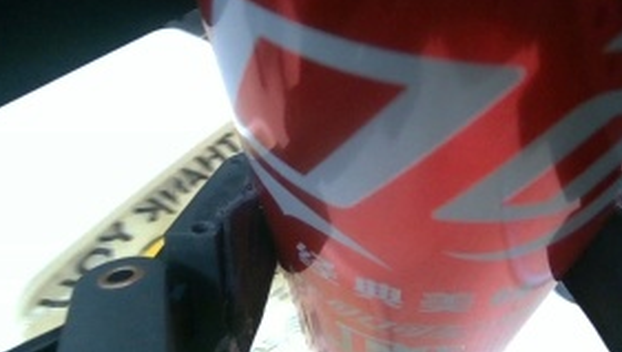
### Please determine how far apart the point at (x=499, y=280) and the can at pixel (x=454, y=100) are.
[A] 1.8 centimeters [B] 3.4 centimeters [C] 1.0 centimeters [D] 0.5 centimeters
[B] 3.4 centimeters

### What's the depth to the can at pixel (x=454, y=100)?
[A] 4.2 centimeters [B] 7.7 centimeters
[A] 4.2 centimeters

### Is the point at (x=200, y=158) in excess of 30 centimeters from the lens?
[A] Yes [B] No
[B] No

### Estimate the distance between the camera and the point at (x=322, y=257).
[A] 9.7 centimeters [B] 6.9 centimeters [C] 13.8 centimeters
[B] 6.9 centimeters

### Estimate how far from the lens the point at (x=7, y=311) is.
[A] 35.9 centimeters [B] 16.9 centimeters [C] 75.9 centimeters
[A] 35.9 centimeters

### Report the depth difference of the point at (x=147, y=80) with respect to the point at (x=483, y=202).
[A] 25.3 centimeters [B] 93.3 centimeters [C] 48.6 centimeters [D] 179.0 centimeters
[C] 48.6 centimeters

